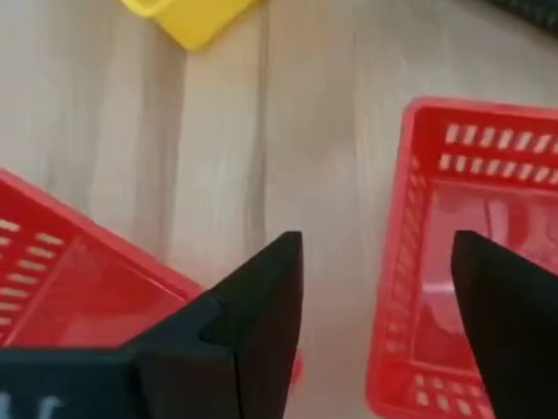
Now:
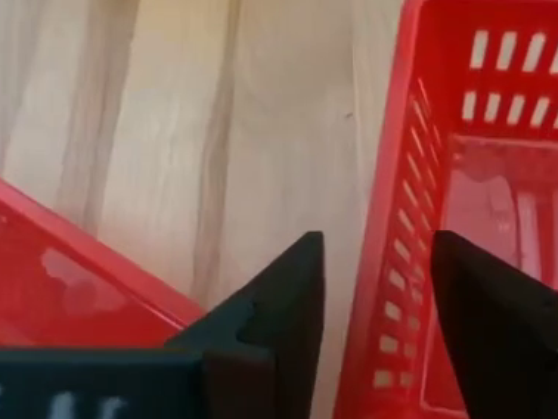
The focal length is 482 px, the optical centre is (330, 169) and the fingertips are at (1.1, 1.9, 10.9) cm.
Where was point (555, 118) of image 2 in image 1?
[503, 172]
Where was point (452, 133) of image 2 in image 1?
[433, 178]
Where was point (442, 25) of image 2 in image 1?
[427, 122]
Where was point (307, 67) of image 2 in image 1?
[322, 131]
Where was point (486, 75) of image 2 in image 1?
[456, 147]
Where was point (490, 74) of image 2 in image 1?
[459, 146]
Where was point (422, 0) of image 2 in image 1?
[416, 109]
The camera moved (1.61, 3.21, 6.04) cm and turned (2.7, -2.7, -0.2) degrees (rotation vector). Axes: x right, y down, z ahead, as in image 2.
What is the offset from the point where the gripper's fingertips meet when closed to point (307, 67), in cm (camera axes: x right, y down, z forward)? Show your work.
In image 1: (322, 131)
Lens distortion: small
With the camera's turn undone = (322, 131) rotated by (-2.7, 2.7, 0.2) degrees = (345, 154)
Shift in y = 154 - 67 = 87 px
Pixels from centre = 154 - 169 = -15 px
Depth = (focal length * move down - pixels from centre * move ahead) / shift = (482 * 3.21 - (-15) * 6.04) / 87 = (1547.22 - (-90.6)) / 87 = 1637.82 / 87 = 18.8 cm
Right of the camera = (x - centre x) * depth / focal length = (307 - 330) * 18.8 / 482 = -0.9 cm
Down from the camera = (y - centre y) * depth / focal length = (67 - 169) * 18.8 / 482 = -4.0 cm
Offset = (right, down, depth) - fingertips = (-0.9, -4.0, 18.8) - (1.1, 1.9, 10.9) = (-2.0, -5.9, 7.9) cm
Would the fingertips close on that exact spot? no
